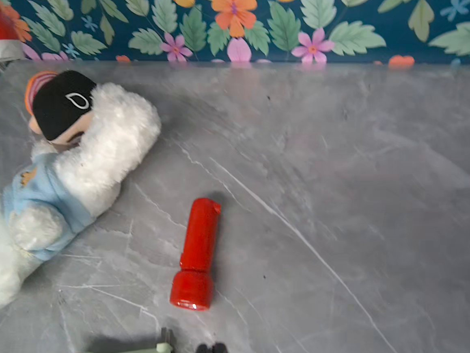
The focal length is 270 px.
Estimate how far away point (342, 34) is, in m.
0.399
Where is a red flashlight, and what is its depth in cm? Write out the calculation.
Pixel: (192, 283)
Edge pixels: (189, 308), (208, 199)
Span in pixels = √((208 - 189)² + (308 - 199)²) = 111 px
Physical span ≈ 12.1 cm
Depth = focal length · physical span / span in pixels = 270 · 12.1 / 111 = 29.4 cm
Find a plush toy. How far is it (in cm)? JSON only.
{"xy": [14, 227], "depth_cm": 27.0}
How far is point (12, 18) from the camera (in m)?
0.571
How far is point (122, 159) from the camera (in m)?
0.323
